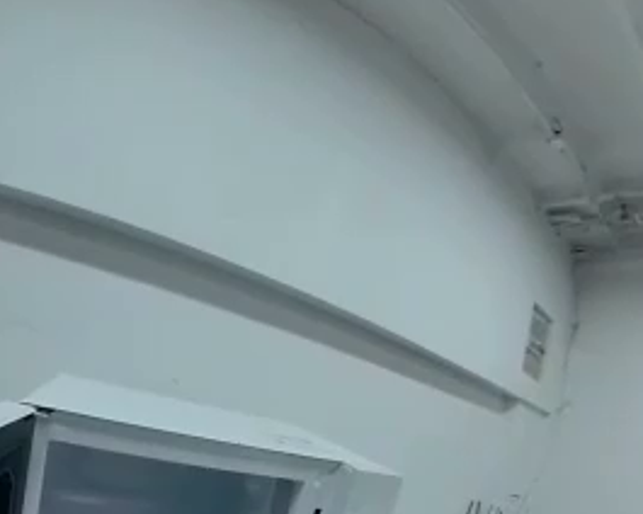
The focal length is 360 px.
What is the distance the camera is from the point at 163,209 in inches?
50.97

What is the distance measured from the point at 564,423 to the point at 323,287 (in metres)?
2.884

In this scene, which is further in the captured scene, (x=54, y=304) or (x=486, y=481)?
(x=486, y=481)

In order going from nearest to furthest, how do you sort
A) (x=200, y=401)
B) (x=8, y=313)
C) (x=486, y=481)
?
1. (x=8, y=313)
2. (x=200, y=401)
3. (x=486, y=481)

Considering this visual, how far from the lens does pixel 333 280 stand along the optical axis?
1676 millimetres

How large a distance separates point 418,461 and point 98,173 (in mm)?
2292

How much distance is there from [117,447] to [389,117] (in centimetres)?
211.3

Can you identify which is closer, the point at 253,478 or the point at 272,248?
the point at 253,478

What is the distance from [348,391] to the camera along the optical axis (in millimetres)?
1819

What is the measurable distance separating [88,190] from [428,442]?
227.7 centimetres

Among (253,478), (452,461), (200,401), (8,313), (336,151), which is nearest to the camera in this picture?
(253,478)

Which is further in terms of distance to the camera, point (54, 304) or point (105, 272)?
point (105, 272)

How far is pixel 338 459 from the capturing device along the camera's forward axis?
0.385 meters

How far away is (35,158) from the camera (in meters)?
1.070

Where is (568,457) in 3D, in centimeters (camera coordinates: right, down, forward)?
(230.0, 155.2, 272.2)

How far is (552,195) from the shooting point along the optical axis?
3.058 meters

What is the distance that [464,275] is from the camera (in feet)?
7.489

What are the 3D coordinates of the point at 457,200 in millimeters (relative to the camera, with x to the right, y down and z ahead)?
(817, -367, 2336)

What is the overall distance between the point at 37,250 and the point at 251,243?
31.77 inches

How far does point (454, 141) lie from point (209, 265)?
1.763 metres

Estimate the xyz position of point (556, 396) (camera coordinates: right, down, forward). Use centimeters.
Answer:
(223.9, 111.2, 306.5)

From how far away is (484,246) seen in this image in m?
2.459

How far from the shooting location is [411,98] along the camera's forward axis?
223.7 centimetres
